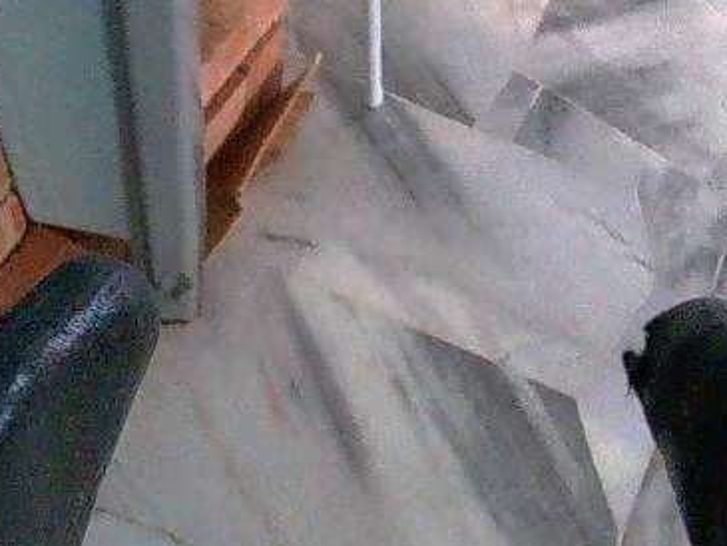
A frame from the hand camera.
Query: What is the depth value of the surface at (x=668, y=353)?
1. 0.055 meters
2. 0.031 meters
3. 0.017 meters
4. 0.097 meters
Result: 4
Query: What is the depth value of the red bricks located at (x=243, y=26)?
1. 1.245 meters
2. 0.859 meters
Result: 2
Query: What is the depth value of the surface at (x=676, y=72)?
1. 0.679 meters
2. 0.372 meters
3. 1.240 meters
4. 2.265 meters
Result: 3
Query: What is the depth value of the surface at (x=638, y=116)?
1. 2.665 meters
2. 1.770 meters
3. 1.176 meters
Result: 3
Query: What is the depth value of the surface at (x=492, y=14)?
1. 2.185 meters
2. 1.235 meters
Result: 2
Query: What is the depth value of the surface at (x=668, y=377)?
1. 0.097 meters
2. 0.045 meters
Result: 1
